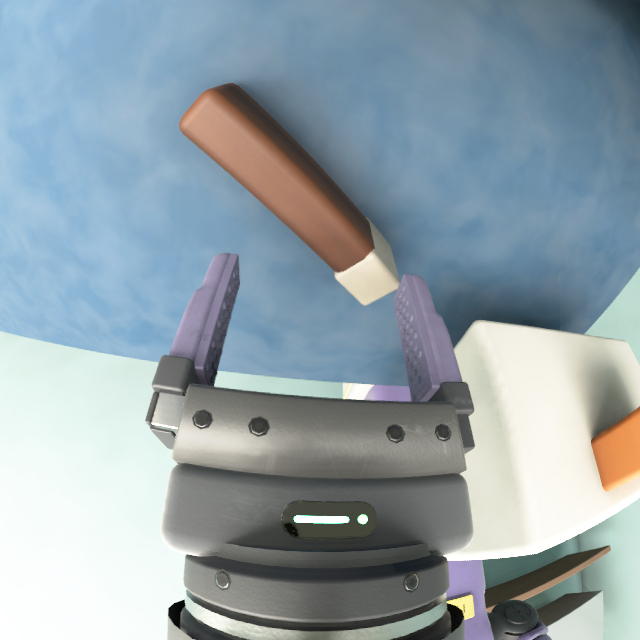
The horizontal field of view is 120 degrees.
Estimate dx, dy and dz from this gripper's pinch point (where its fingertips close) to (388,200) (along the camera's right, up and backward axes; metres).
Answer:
(0.040, 0.052, -0.038)

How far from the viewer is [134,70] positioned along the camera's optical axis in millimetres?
101

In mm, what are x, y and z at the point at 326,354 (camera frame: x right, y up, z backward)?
(6, -32, -284)

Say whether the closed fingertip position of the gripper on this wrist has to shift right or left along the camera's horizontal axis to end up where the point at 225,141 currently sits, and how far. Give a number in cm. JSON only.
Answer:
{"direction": "left", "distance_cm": 3.8}

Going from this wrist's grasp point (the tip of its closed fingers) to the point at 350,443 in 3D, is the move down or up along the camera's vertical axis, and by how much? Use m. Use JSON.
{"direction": "down", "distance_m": 0.046}

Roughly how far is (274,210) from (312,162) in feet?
0.11

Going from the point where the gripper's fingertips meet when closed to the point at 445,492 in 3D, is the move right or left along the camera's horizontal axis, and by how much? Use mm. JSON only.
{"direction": "right", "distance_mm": 28}

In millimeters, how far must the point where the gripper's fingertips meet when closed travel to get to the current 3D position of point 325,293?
96

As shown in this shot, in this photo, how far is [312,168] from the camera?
0.438 feet

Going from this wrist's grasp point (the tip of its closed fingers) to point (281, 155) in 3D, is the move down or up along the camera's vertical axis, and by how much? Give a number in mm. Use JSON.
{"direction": "up", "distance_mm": 50}

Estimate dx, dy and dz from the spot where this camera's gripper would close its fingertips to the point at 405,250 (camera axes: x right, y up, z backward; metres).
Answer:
(0.057, 0.028, -0.065)

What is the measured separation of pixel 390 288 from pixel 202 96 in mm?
132

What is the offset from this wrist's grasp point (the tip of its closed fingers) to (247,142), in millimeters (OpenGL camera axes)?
(-29, 53, 23)

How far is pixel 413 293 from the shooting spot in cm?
11.8

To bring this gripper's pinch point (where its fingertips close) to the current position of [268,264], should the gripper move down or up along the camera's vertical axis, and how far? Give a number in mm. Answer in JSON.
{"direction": "up", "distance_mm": 20}

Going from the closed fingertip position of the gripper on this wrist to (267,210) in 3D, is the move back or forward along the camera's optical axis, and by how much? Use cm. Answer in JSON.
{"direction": "forward", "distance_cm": 4.5}

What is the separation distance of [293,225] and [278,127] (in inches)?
1.96

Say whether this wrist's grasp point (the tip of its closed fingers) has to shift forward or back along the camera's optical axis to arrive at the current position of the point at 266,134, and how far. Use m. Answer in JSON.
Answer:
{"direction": "back", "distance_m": 0.020}

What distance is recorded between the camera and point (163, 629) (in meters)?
0.46

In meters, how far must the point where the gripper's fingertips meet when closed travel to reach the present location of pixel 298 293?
0.10
